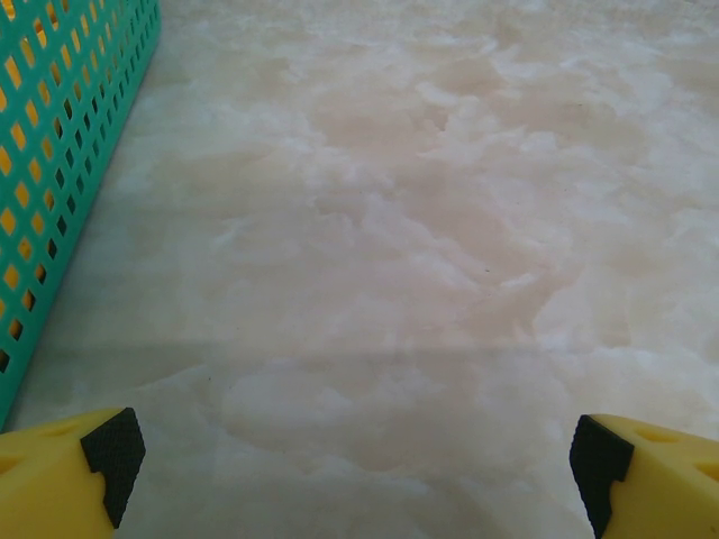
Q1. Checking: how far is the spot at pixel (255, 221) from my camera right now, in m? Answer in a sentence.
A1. The spot at pixel (255, 221) appears at a camera distance of 0.188 m.

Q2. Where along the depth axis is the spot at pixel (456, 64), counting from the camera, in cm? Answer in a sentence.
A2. From the viewpoint of this photo, the spot at pixel (456, 64) is 25.3 cm away.

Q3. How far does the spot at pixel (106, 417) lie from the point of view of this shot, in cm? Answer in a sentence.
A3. From where the picture was taken, the spot at pixel (106, 417) is about 8.6 cm away.

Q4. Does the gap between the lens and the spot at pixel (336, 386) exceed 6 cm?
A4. yep

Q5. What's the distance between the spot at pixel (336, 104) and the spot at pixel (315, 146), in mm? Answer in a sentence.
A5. Measured in 3D, the distance from the spot at pixel (336, 104) to the spot at pixel (315, 146) is 34 mm.

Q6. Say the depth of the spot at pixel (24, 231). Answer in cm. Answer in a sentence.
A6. From the viewpoint of this photo, the spot at pixel (24, 231) is 13.7 cm away.

